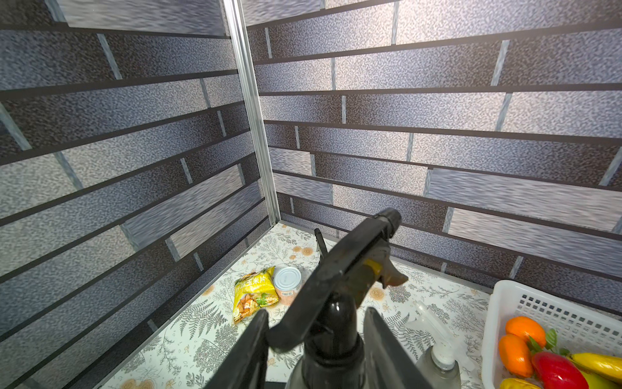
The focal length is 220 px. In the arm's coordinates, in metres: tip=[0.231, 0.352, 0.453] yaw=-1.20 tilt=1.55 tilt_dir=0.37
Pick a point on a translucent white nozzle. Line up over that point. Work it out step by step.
Translucent white nozzle: pixel (432, 322)
Spot straight below the gripper: (315, 320)
Gap right in the picture ≈ 0.156 m
Gap up in the picture ≈ 0.148 m
Picture right, in the arm's axes = (cos(yaw), sin(yaw)) = (cos(-1.20), sin(-1.20)) = (0.362, -0.932)
Picture up, in the arm's axes = (-sin(yaw), cos(yaw)) = (0.932, 0.362)
Move = gap right × picture right + gap up × picture up = 0.156 × (0.362, -0.932) + 0.148 × (0.932, 0.362) = (0.194, -0.092) m
New position = tip + move = (0.231, 0.352) + (0.194, -0.092) = (0.425, 0.260) m
Distance to move = √(0.194² + (-0.092)²) = 0.215 m
Lined up before the move (within 0.02 m)? 0.215 ≥ 0.02, so no
